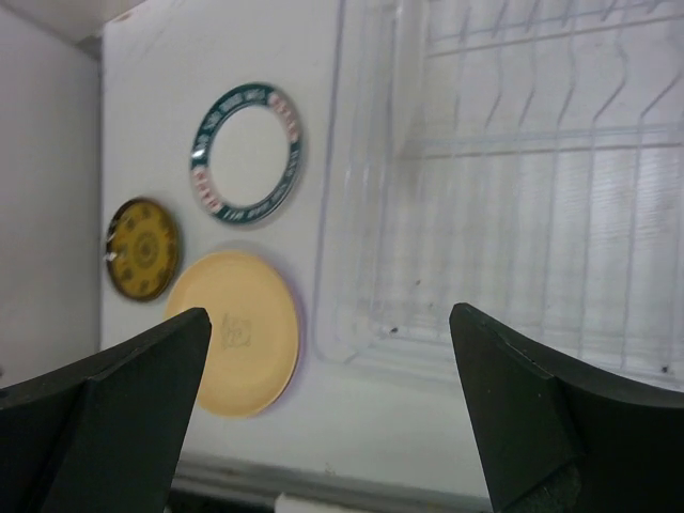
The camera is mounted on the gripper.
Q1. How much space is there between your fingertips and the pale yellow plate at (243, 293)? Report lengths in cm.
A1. 39.6 cm in a straight line.

